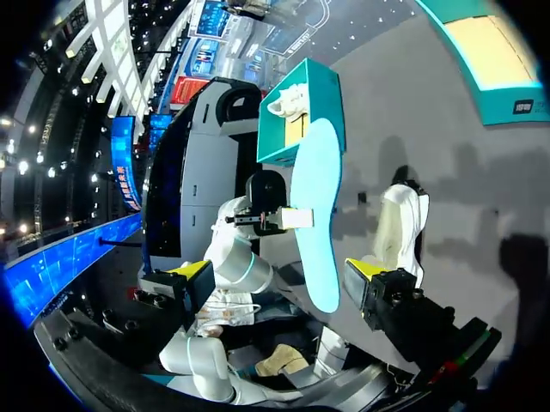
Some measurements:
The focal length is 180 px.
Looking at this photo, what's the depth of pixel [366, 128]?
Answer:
43.8 cm
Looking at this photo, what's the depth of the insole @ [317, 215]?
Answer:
20.4 cm
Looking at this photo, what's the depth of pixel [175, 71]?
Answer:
467.7 cm
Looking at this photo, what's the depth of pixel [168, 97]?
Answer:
477.6 cm
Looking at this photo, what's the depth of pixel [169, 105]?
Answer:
483.1 cm
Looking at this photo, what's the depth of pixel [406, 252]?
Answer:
24.9 cm
